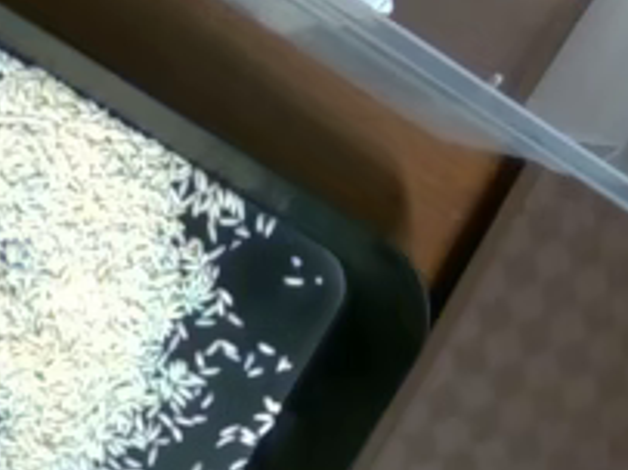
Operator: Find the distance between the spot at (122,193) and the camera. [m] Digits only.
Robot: 0.314
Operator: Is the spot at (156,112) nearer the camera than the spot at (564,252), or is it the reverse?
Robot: spot at (156,112)
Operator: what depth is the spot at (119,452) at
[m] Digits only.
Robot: 0.327
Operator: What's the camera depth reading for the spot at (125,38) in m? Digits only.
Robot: 0.312
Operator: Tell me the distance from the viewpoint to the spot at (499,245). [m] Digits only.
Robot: 0.366
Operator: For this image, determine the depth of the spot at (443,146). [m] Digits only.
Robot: 0.356
